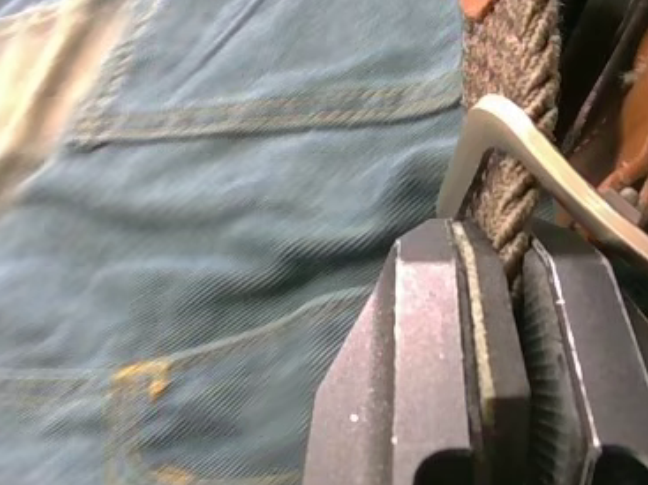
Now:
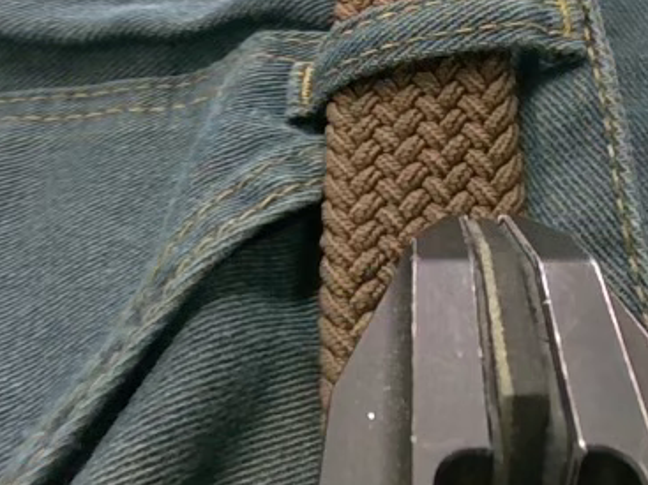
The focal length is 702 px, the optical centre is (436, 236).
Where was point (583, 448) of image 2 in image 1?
on the gripper
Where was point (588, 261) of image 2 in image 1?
on the gripper
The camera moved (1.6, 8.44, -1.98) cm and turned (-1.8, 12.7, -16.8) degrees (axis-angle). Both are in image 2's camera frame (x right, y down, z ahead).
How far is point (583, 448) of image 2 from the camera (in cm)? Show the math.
Match in image 1: it moves with the camera, so can't triangulate
Depth by eye ≈ 5.6 cm
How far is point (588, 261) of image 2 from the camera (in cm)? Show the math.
Match in image 1: it moves with the camera, so can't triangulate
Depth by eye ≈ 7.1 cm
